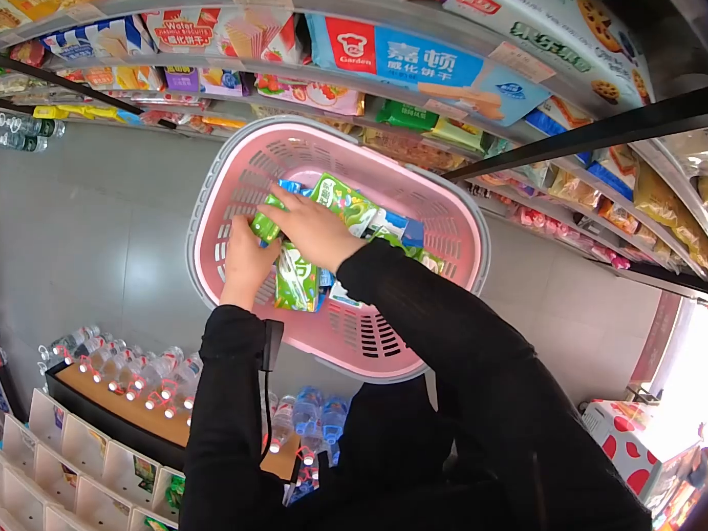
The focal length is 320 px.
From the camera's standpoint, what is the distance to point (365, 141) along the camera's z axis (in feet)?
2.331

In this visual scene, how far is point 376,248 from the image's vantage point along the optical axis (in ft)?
1.086

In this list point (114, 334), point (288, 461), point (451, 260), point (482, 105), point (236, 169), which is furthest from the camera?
point (114, 334)

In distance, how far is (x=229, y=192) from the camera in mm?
435

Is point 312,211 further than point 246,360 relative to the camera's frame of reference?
Yes

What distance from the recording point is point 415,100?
367mm

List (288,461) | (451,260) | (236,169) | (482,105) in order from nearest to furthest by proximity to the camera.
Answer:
1. (482,105)
2. (236,169)
3. (451,260)
4. (288,461)

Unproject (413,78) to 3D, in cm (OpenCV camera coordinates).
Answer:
(7.8, -21.1, 31.5)

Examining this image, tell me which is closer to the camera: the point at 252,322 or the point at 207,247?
the point at 252,322

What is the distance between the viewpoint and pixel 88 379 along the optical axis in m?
0.900

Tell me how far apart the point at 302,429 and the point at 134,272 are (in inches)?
38.45

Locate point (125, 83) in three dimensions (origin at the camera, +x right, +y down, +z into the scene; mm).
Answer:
(-461, -383, 444)

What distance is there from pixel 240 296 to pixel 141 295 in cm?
115.5

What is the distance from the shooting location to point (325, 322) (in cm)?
55.4

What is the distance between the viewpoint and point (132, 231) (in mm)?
1093

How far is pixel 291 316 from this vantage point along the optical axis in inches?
19.62

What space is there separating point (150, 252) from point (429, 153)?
1106 mm

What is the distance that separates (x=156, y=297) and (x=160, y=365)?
33.2 cm

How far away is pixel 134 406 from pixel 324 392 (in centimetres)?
79.4

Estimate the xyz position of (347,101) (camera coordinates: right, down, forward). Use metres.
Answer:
(-0.001, -0.277, 0.485)

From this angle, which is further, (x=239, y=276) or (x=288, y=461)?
(x=288, y=461)

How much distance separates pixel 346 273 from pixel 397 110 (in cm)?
31.3

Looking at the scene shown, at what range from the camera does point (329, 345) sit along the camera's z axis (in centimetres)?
48.1
